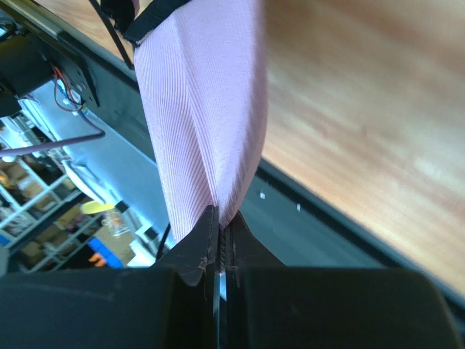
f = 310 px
How far to go forward till I'm level with the pink strap at pixel (201,57)? I need it in cm. Format: JSON -> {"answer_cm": 4.9}
Relative to my gripper, is the pink strap at pixel (201,57) on the left or the right? Format: JSON -> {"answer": "left"}
